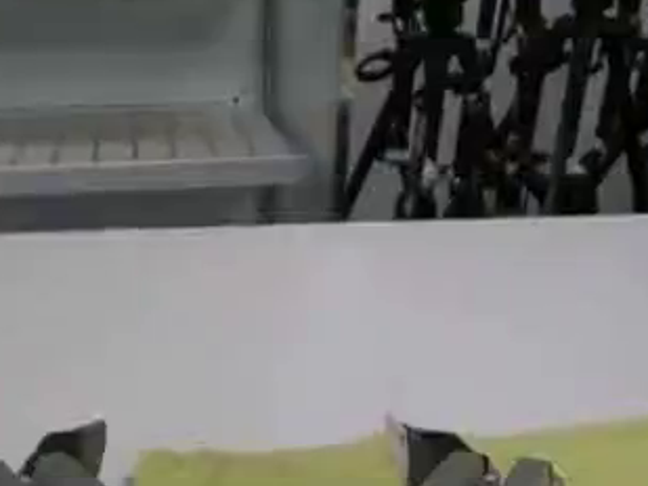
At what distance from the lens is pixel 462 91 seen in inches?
42.73

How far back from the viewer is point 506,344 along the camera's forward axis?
16.98 inches

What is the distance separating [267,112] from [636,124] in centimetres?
77.0

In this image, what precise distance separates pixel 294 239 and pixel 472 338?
0.575ft

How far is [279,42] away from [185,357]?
88.3 centimetres

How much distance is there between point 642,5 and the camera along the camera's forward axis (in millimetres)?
1490

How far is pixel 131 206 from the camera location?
129.1 centimetres

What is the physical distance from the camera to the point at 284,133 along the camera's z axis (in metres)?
1.133

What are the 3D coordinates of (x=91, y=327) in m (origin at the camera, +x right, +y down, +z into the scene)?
(-0.144, 0.052, 0.410)

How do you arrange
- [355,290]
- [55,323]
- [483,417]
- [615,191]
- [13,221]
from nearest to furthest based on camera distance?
1. [483,417]
2. [55,323]
3. [355,290]
4. [13,221]
5. [615,191]

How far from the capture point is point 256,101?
1.321 meters

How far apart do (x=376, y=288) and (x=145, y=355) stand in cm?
17.4

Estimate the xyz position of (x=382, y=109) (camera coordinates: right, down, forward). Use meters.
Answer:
(0.101, -0.243, 1.314)

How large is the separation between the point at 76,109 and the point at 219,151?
14.07 inches

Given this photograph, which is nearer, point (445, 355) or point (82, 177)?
point (445, 355)

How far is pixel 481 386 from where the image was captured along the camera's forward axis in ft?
1.275

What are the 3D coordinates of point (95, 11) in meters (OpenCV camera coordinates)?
(-0.410, -0.416, 1.204)

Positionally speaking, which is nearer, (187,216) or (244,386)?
(244,386)

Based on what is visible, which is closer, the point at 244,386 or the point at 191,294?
the point at 244,386

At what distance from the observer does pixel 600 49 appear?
1287mm

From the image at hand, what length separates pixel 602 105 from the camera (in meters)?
1.433

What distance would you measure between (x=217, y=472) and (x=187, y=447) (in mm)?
24

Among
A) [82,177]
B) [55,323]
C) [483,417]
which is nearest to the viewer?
[483,417]
